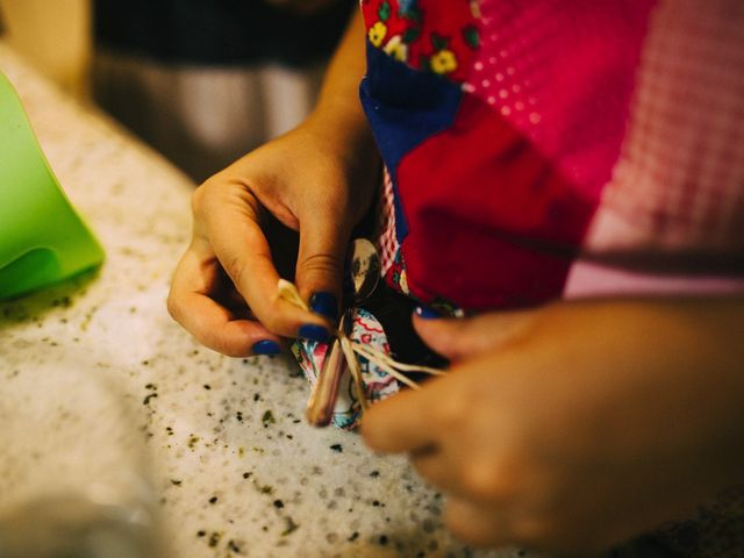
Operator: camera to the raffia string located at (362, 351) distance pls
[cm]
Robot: 27.9 cm
